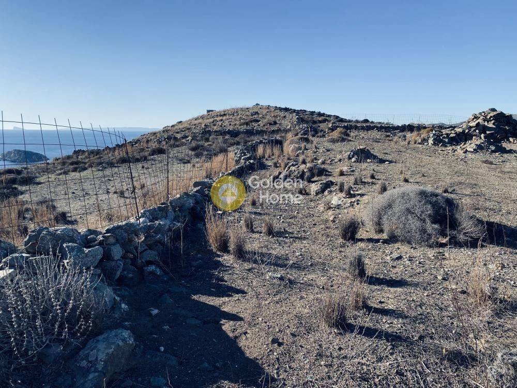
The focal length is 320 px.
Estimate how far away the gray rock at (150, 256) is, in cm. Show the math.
Edges: (139, 256), (158, 255)
Physical size ≈ 28.6 cm
Apparent size = √((158 - 139)² + (256 - 255)²) = 19 px
Depth = focal length × physical size / apparent size = 320 × 28.6 / 19 = 481.7 cm
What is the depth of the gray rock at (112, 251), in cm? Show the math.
Edges: (103, 251), (124, 251)
Physical size ≈ 27.4 cm
Apparent size = 124 - 103 = 21 px
Depth = focal length × physical size / apparent size = 320 × 27.4 / 21 = 417.5 cm
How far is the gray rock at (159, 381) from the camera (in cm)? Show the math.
Edges: (150, 382), (167, 382)
Physical size ≈ 14.8 cm
Apparent size = 167 - 150 = 17 px
Depth = focal length × physical size / apparent size = 320 × 14.8 / 17 = 278.6 cm
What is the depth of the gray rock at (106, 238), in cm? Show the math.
Edges: (96, 241), (116, 239)
Physical size ≈ 27.8 cm
Apparent size = √((116 - 96)² + (241 - 239)²) = 20 px
Depth = focal length × physical size / apparent size = 320 × 27.8 / 20 = 444.8 cm
